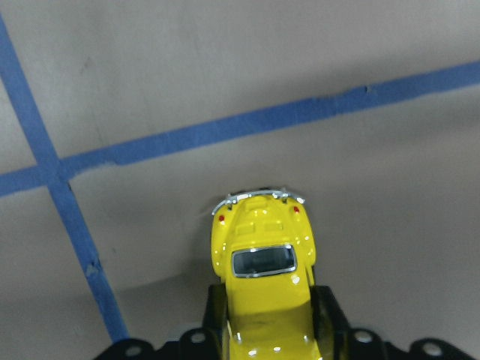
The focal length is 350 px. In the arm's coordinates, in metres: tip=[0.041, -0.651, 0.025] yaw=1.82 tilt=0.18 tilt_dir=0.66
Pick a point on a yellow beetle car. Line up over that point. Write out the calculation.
Yellow beetle car: at (264, 254)
Going straight down, the gripper lands at: (268, 305)
Offset right in the image ≈ -0.003 m
Offset up in the image ≈ 0.028 m
Image right, in the arm's axes = (cos(yaw), sin(yaw)) = (cos(1.82), sin(1.82)) = (-0.247, 0.969)
Image up, in the arm's axes = (-sin(yaw), cos(yaw)) = (-0.969, -0.247)
Move = offset right · image right + offset up · image up = -0.003 · (-0.247, 0.969) + 0.028 · (-0.969, -0.247) = (-0.026, -0.010) m
New position = tip + move = (0.041, -0.651) + (-0.026, -0.010) = (0.015, -0.661) m
Length of the move = √((-0.026)² + (-0.010)²) = 0.028 m
Already lined up (within 0.02 m)? 0.028 ≥ 0.02, so no
